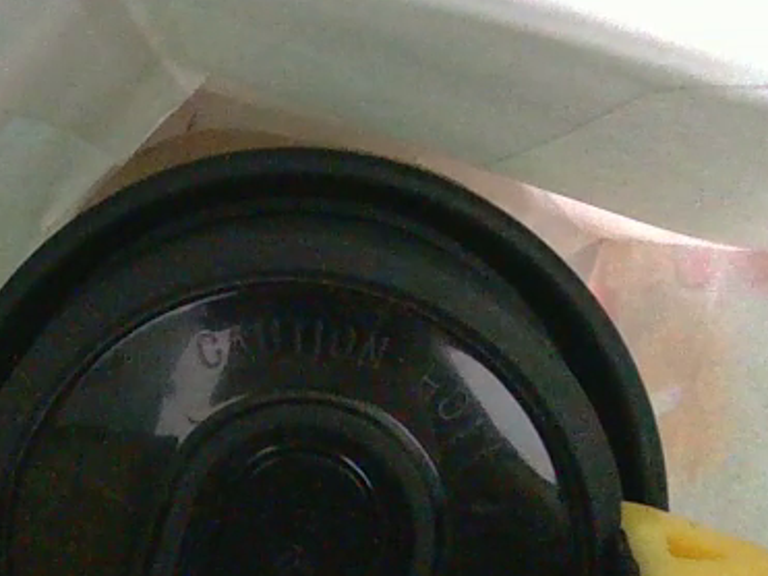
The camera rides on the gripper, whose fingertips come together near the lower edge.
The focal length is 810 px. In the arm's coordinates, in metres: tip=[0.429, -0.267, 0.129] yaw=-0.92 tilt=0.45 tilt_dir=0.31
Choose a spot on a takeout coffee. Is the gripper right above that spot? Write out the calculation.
Takeout coffee: pixel (294, 442)
Going straight down, the gripper lands at: (284, 550)
Error right in the picture ≈ -0.001 m
Error up in the picture ≈ 0.016 m
Picture right, in the arm's axes = (cos(yaw), sin(yaw)) = (cos(-0.92), sin(-0.92)) = (0.606, -0.796)
Picture up, in the arm's axes = (-sin(yaw), cos(yaw)) = (0.796, 0.606)
Move = error right · picture right + error up · picture up = -0.001 · (0.606, -0.796) + 0.016 · (0.796, 0.606) = (0.012, 0.010) m
Target = tip + move = (0.429, -0.267) + (0.012, 0.010) = (0.441, -0.257) m
Distance to move = √(0.012² + 0.010²) = 0.016 m
Lined up (within 0.02 m)? 0.016 < 0.02, so yes
